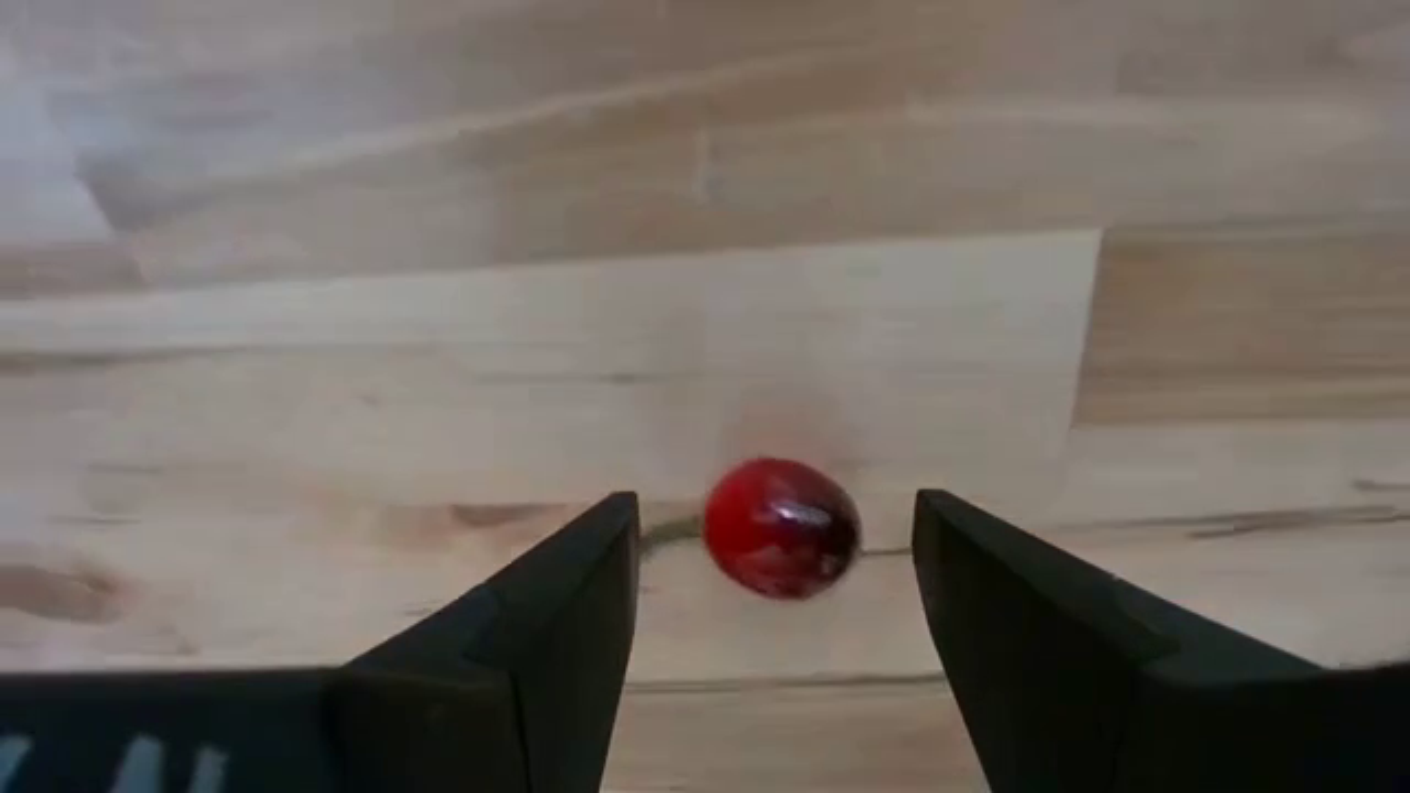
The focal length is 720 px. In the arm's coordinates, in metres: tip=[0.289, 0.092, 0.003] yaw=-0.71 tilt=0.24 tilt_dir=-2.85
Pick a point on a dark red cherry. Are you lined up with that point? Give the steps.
Dark red cherry: pixel (783, 525)
Where the gripper would land: (787, 519)
Offset right in the image: about -0.001 m
Offset up in the image: about 0.002 m
Image right, in the arm's axes = (cos(yaw), sin(yaw)) = (cos(-0.71), sin(-0.71)) = (0.758, -0.652)
Image up, in the arm's axes = (-sin(yaw), cos(yaw)) = (0.652, 0.758)
Move = offset right * image right + offset up * image up = -0.001 * (0.758, -0.652) + 0.002 * (0.652, 0.758) = (0.001, 0.002) m
Goal = tip + move = (0.289, 0.092) + (0.001, 0.002) = (0.290, 0.094) m
Distance to move = sqrt(0.001^2 + 0.002^2) = 0.002 m
Lined up (within 0.02 m)? 0.002 < 0.02, so yes
